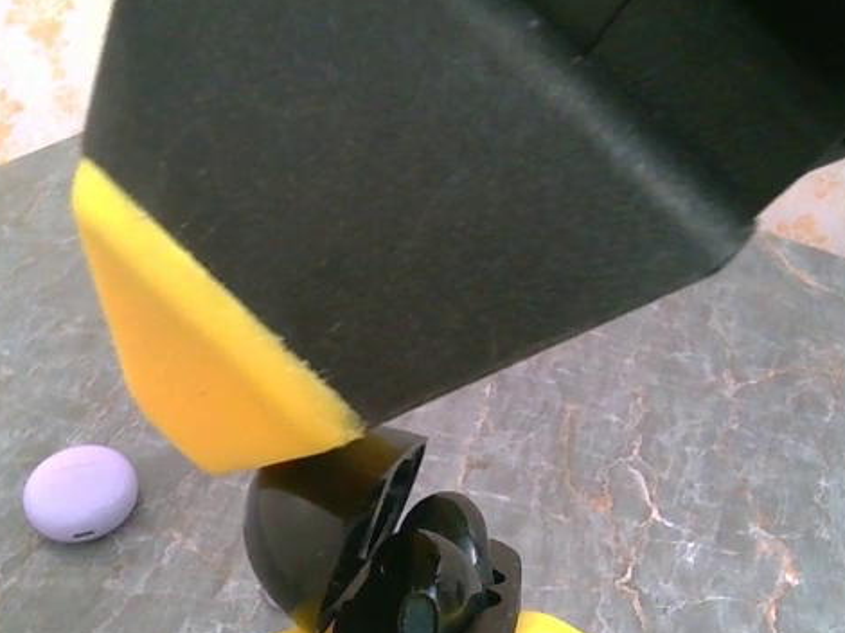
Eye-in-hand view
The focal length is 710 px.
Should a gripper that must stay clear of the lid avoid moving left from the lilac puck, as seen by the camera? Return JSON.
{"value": "no"}
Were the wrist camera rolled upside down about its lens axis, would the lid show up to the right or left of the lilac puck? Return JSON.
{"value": "left"}
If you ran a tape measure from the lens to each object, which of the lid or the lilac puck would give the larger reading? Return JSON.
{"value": "the lilac puck"}
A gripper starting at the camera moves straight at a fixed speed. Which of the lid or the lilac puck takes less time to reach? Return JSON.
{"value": "the lid"}
